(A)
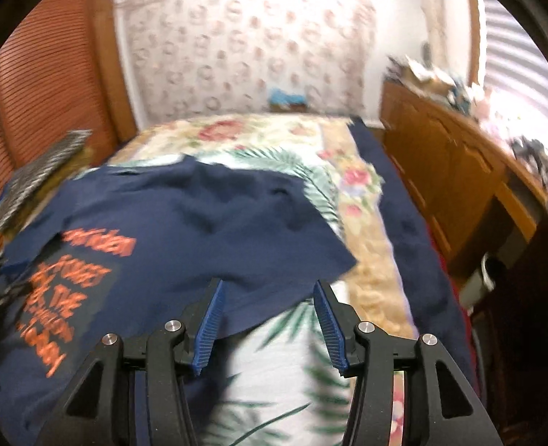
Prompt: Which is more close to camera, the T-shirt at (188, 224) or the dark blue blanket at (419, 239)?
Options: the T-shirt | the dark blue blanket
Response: the T-shirt

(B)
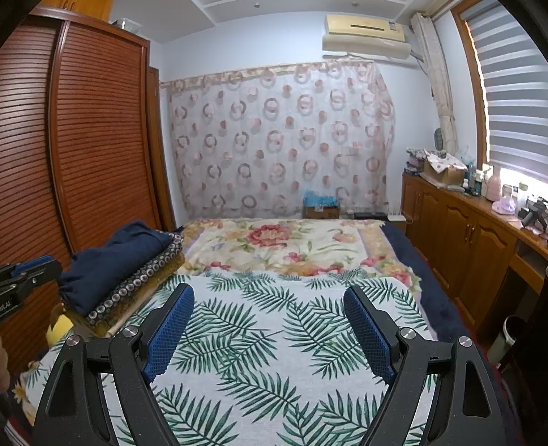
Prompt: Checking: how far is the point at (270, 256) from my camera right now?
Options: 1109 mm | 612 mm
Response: 1109 mm

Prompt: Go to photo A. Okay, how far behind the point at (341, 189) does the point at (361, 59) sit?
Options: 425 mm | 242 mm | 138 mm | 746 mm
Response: 746 mm

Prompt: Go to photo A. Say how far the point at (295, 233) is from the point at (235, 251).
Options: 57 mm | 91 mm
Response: 57 mm

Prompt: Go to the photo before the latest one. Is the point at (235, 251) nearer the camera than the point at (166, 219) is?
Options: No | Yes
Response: Yes

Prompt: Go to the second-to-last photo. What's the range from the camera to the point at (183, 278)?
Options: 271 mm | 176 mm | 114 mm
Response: 176 mm

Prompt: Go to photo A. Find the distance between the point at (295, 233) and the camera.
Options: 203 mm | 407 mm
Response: 203 mm

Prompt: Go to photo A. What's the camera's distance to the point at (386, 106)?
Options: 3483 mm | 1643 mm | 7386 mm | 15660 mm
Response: 1643 mm

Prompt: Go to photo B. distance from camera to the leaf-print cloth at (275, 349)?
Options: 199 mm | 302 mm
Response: 302 mm

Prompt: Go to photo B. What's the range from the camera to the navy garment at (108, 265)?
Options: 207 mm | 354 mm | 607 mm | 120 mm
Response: 354 mm

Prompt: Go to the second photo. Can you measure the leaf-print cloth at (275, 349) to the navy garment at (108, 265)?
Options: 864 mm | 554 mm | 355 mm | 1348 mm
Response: 355 mm

